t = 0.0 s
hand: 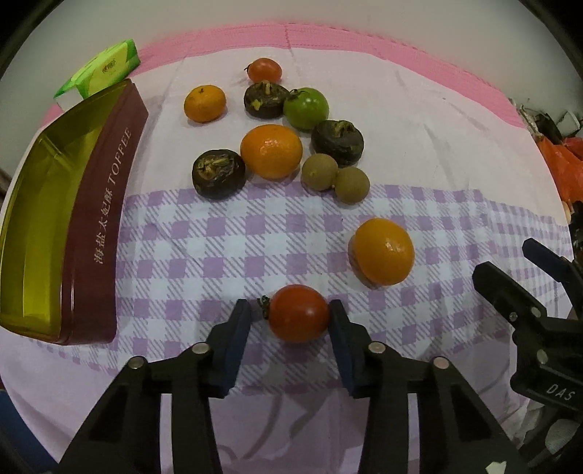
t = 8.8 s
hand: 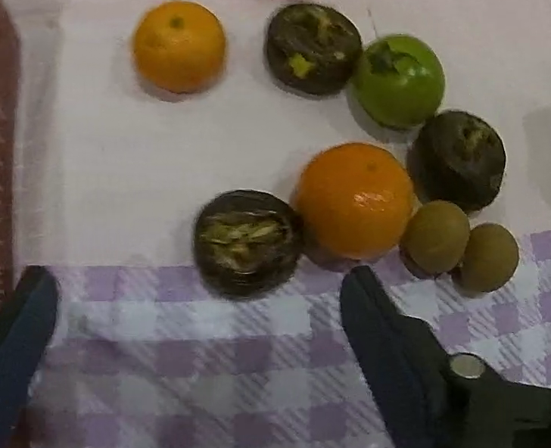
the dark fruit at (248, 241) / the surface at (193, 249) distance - 2.7 centimeters
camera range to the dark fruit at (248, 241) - 14.5 centimeters
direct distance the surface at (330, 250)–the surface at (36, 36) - 16.3 centimeters
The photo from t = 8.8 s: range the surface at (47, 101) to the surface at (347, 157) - 12.5 centimeters
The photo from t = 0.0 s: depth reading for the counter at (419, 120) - 18.7 centimeters
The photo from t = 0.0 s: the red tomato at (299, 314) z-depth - 10.4 centimeters
